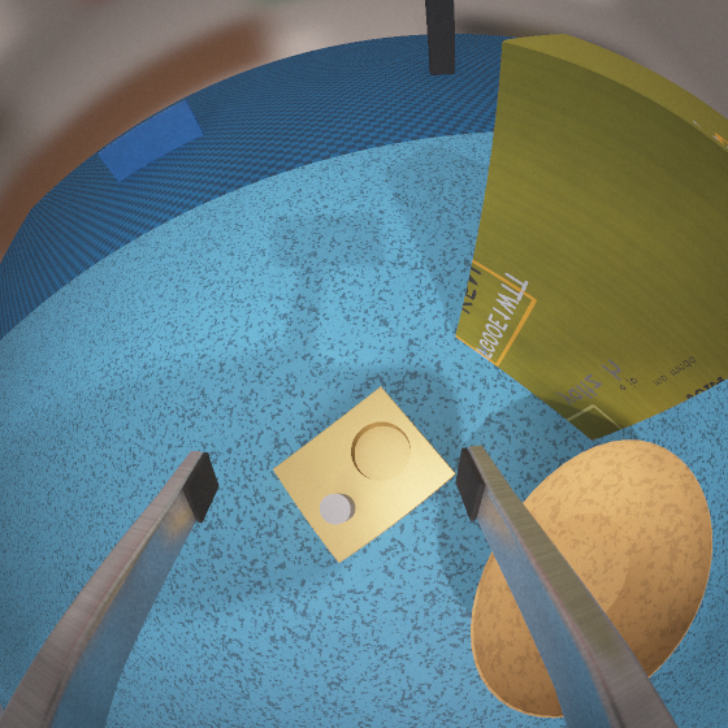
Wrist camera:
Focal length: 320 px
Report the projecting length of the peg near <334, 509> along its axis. 0.5 inches
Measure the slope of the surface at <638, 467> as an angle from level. 53 deg
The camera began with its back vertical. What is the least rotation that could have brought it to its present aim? 66 deg
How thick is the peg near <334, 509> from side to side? 0.5 inches
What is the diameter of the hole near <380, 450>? 1.1 inches
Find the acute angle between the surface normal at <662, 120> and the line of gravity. 90 deg
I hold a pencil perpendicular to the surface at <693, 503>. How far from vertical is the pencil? 63 deg
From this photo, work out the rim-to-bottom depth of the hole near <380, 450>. 0.4 inches
